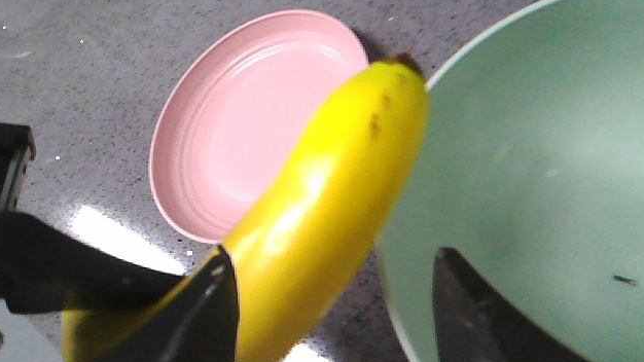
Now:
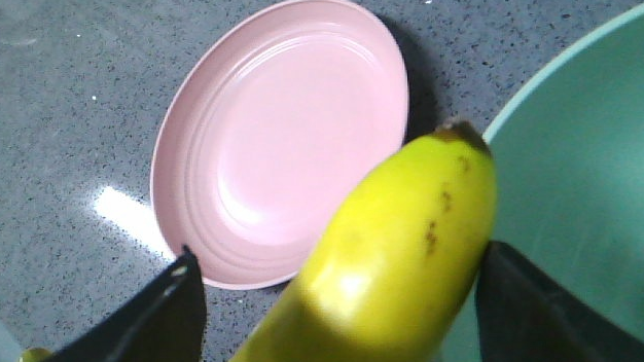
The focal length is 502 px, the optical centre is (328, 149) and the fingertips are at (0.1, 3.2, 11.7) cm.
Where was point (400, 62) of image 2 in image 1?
[365, 62]
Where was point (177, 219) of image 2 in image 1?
[173, 194]
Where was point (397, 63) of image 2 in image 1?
[363, 63]
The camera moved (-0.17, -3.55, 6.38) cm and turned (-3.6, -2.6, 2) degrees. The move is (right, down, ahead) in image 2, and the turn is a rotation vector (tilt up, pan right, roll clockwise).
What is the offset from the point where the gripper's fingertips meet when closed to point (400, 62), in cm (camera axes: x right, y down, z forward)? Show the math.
Same point in image 1: (365, 62)
Lens distortion: small
Corrected for the turn = (365, 62) rotated by (3.6, 2.6, -2) degrees = (385, 27)
Shift in y = 27 − 62 = -35 px
Pixels from centre = 27 − 149 = -122 px
Depth = (focal length × move down − pixels from centre × move ahead) ÷ shift = (502 × (-3.55) − (-122) × 6.38) ÷ (-35) = (-1782.1 − (-778.36)) ÷ (-35) = -1003.74 ÷ (-35) = 28.7 cm
Right of the camera = (x − centre x) × depth ÷ focal length = (400 − 328) × 28.7 ÷ 502 = 4.1 cm
Down from the camera = (y − centre y) × depth ÷ focal length = (62 − 149) × 28.7 ÷ 502 = -5.0 cm
Offset = (right, down, depth) − fingertips = (4.1, -5.0, 28.7) − (0.1, 3.2, 11.7) = (4.0, -8.2, 17.0) cm
Is that point where the fingertips would close? no
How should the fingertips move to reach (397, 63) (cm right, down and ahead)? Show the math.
Same point in image 1: (363, 63)
Lens distortion: small
Corrected for the turn = (363, 63) rotated by (3.6, 2.6, -2) degrees = (383, 28)
Shift in y = 28 − 63 = -35 px
Pixels from centre = 28 − 149 = -121 px
Depth = (focal length × move down − pixels from centre × move ahead) ÷ shift = (502 × (-3.55) − (-121) × 6.38) ÷ (-35) = (-1782.1 − (-771.98)) ÷ (-35) = -1010.12 ÷ (-35) = 28.9 cm
Right of the camera = (x − centre x) × depth ÷ focal length = (397 − 328) × 28.9 ÷ 502 = 4.0 cm
Down from the camera = (y − centre y) × depth ÷ focal length = (63 − 149) × 28.9 ÷ 502 = -5.0 cm
Offset = (right, down, depth) − fingertips = (4.0, -5.0, 28.9) − (0.1, 3.2, 11.7) = (3.9, -8.2, 17.2) cm
Is that point where the fingertips would close? no
